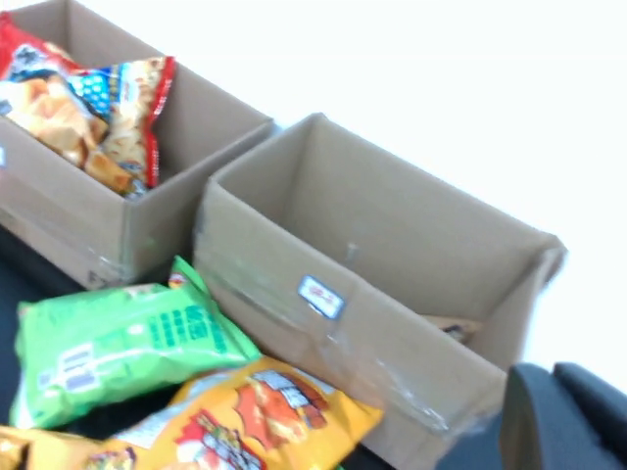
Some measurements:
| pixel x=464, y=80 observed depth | 53.6 centimetres. |
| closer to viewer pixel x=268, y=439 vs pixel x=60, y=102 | Pixel x=268, y=439. |
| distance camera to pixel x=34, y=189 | 55.5 centimetres. |
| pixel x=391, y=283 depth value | 64.6 centimetres. |
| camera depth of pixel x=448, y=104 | 55.6 centimetres. |
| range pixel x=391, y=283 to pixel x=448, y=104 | 19.9 centimetres. |
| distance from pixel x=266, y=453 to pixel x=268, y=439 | 1.4 centimetres. |
